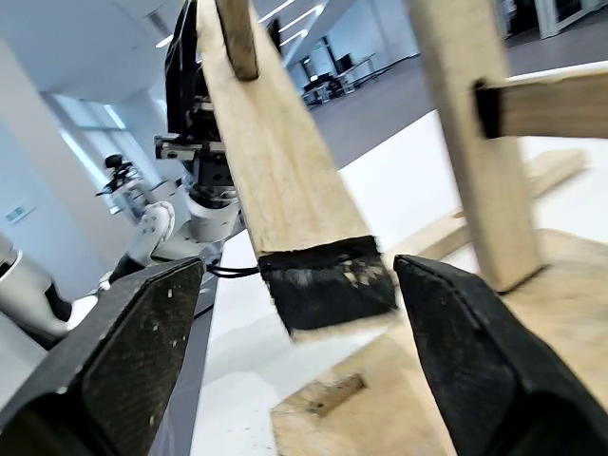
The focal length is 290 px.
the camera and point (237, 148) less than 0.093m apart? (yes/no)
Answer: No
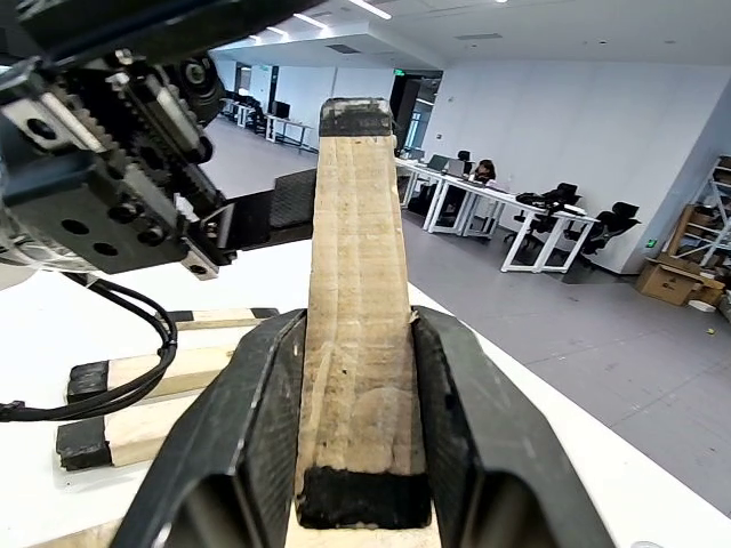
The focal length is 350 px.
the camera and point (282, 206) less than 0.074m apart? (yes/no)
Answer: No
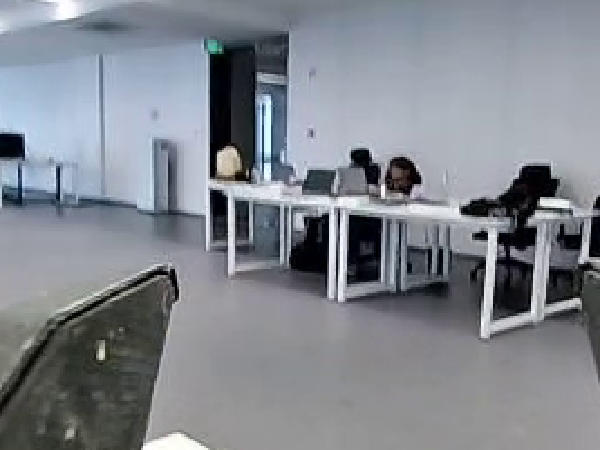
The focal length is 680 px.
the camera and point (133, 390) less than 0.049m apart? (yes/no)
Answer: No
